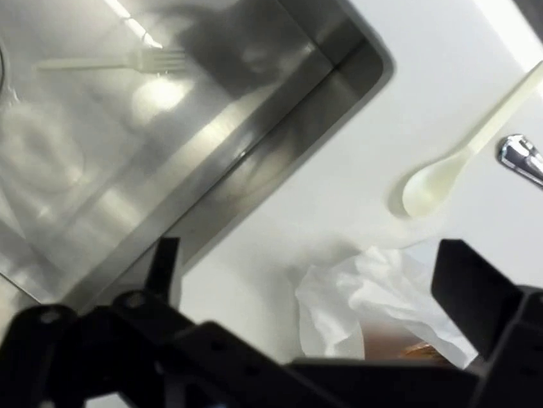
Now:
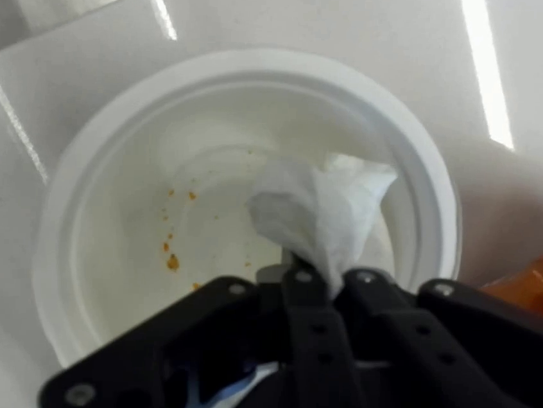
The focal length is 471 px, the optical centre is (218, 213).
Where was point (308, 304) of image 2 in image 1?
on the gripper
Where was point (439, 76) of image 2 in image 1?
[291, 305]
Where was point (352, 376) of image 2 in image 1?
on the gripper
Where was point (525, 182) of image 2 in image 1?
[370, 332]
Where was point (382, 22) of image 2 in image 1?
[247, 295]
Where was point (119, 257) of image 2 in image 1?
out of view
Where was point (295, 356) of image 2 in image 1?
on the gripper
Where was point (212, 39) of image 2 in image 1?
hidden
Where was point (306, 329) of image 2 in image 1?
on the gripper
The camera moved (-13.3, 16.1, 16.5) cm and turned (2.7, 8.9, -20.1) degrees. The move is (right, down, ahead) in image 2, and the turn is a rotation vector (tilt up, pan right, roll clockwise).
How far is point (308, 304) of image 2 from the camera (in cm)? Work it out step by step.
In image 1: it moves with the camera, so can't triangulate
Estimated depth ≈ 11.5 cm
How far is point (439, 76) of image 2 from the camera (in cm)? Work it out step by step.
In image 1: (291, 305)
Lens distortion: small
Corrected for the turn = (291, 305) rotated by (-2.7, -8.9, 20.1) degrees = (179, 334)
Parallax in x = 179 − 439 = -260 px
Pixels from centre = 179 − 218 = -39 px
Depth = (focal length × move right − pixels from centre × move ahead) / parallax = (471 × (-13.3) − (-39) × 16.5) / (-260) = (-6264.3 − (-643.5)) / (-260) = -5620.8 / (-260) = 21.6 cm
